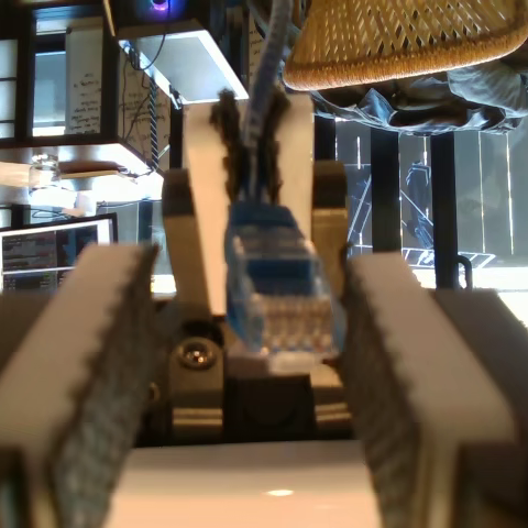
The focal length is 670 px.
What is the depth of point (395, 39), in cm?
111.0
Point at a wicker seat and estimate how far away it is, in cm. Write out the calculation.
Location: (353, 41)
Endpoints: (296, 45), (520, 45)
Apparent size = 520 - 296 = 224 px
Actual size ≈ 37.6 cm
Depth = focal length × actual size / apparent size = 670 × 37.6 / 224 = 112.5 cm
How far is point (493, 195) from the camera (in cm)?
259.0
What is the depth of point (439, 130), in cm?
166.6
